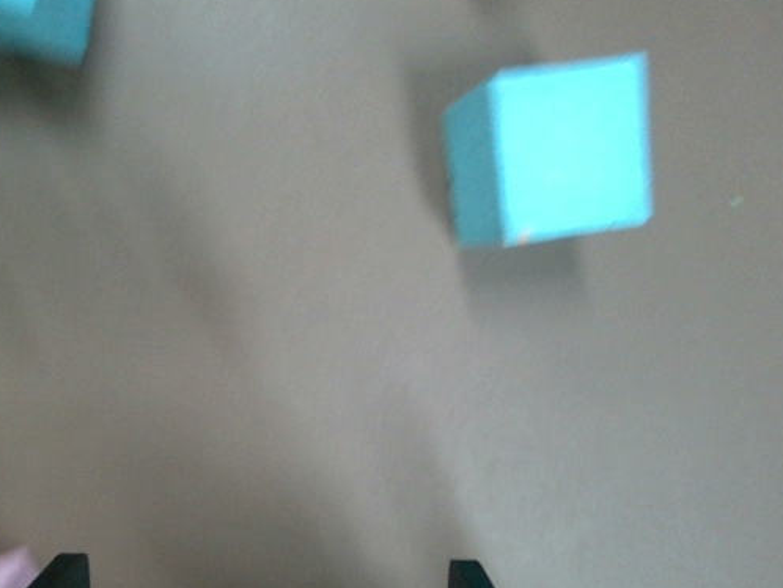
How wide should I open the fingers to get around the light blue cube at pixel (549, 164)? No need to be exact.

8 centimeters.

